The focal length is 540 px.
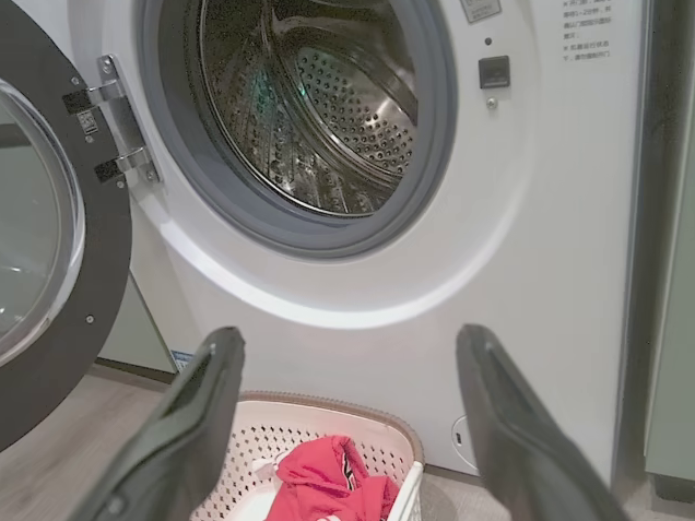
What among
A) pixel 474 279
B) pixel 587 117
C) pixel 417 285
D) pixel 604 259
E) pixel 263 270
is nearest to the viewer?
pixel 587 117

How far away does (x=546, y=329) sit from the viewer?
0.501 meters

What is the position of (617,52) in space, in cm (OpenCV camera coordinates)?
(18.4, -14.1, 37.1)

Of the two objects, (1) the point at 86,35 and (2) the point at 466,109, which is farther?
(1) the point at 86,35

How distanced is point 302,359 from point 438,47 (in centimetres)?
40.9

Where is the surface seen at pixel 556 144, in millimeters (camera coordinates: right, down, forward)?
(161, -88, 417)

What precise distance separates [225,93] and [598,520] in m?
0.653

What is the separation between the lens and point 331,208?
2.070 feet

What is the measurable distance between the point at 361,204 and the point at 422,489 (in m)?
0.387

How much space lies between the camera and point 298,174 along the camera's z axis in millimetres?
688

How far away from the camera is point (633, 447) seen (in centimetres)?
59.2

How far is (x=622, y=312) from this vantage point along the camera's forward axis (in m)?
0.461

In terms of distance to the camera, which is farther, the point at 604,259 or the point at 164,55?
the point at 164,55

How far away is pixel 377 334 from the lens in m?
0.602

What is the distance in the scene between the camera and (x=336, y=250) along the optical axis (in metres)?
0.594

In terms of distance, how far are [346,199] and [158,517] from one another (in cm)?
58.1

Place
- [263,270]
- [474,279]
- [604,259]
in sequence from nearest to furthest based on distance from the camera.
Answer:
1. [604,259]
2. [474,279]
3. [263,270]

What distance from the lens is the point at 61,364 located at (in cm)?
57.1

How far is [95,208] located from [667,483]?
0.719 meters

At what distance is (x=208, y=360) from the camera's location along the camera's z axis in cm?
9.7

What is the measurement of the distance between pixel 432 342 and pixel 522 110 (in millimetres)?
253

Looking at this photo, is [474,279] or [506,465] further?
[474,279]

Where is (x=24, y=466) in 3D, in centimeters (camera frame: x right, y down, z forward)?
(-56.1, 35.9, 89.7)
